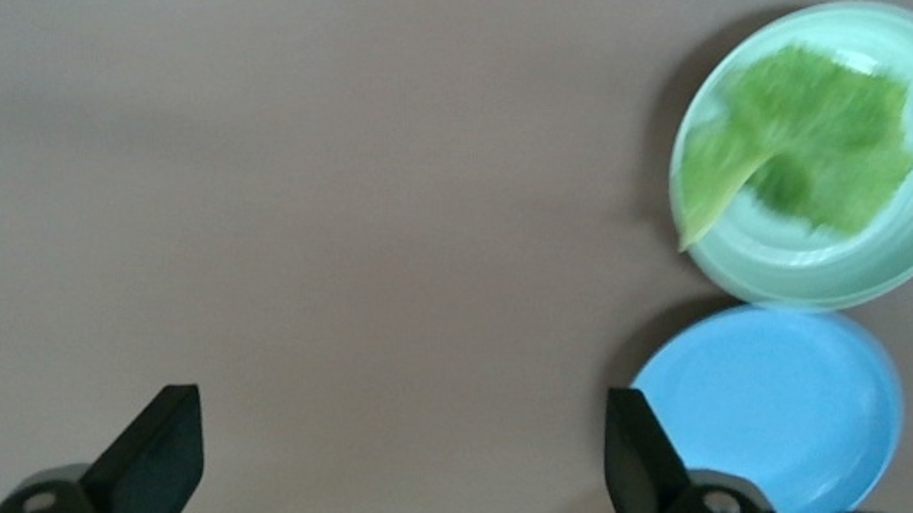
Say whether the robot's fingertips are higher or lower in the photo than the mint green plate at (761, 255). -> The robot's fingertips are lower in the photo.
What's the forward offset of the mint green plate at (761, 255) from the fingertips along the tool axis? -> About 29.9 centimetres, forward only.
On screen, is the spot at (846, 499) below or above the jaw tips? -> In the photo, the spot at (846, 499) is below the jaw tips.
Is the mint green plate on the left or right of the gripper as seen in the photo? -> It's right for the mint green plate.
